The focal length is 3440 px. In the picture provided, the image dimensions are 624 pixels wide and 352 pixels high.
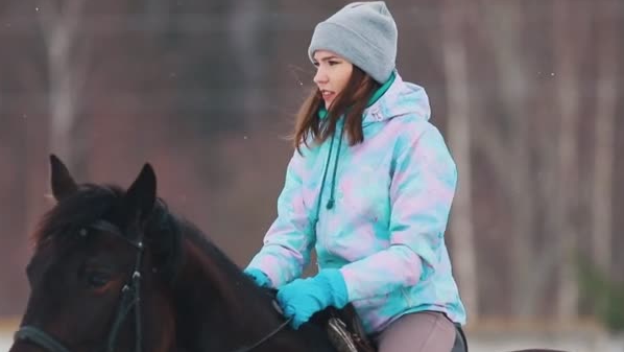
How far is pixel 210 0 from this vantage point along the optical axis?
77.0 metres

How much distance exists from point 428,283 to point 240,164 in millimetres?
60055

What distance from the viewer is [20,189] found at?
236 ft

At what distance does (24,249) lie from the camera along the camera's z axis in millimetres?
66436

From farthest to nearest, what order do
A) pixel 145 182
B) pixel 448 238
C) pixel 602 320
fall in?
pixel 448 238 > pixel 602 320 > pixel 145 182

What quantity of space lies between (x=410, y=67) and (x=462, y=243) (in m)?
6.51

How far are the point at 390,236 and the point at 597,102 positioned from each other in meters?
59.2

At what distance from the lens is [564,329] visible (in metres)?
42.9

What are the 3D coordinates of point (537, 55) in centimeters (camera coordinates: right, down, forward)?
(454, -241, 6913)

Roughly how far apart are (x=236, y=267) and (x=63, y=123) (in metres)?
56.2

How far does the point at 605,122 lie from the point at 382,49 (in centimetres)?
5851

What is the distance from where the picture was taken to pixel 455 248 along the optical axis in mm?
63845

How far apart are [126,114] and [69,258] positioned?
6477cm

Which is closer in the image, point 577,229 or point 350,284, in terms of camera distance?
point 350,284

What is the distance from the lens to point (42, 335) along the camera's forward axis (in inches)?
382

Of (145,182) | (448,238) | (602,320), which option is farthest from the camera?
(448,238)

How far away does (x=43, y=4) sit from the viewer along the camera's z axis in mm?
69123

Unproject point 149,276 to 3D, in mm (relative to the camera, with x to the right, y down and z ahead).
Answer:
(-488, 301, 10336)

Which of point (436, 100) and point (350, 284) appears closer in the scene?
point (350, 284)

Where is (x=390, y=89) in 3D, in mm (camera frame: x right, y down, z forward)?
(266, -292, 11586)

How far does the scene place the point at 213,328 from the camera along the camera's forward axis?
10.7 m

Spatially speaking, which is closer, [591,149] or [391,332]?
[391,332]

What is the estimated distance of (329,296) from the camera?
10.9 m
